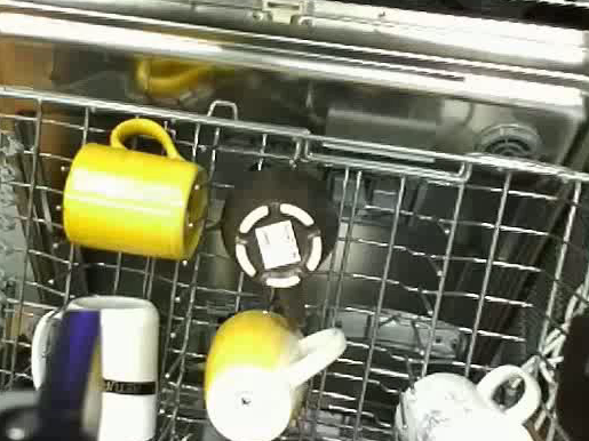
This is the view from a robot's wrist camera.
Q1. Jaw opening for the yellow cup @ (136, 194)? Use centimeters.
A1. 11.5

